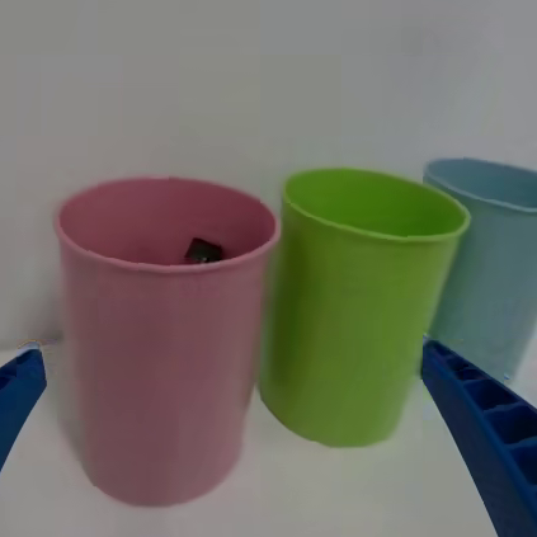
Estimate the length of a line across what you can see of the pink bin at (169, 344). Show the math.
Physical span ≈ 26.7 cm
Opposite edges: (166, 178), (166, 505)
Apparent span = 505 - 178 = 327 px
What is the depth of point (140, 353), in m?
0.326
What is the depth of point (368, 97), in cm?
55.6
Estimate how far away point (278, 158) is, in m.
0.551
